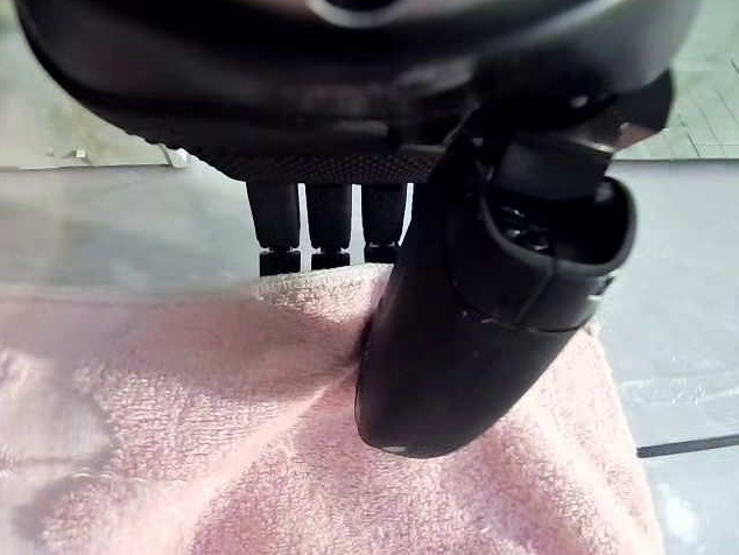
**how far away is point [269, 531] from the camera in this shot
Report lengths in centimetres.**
9.3 centimetres

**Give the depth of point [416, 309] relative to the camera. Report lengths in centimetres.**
6.0 centimetres

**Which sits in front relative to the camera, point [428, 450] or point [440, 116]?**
point [440, 116]

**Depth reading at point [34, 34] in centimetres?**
4.8 centimetres

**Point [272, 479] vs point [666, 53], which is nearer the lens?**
point [666, 53]

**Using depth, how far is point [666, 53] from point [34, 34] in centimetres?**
8.1 centimetres

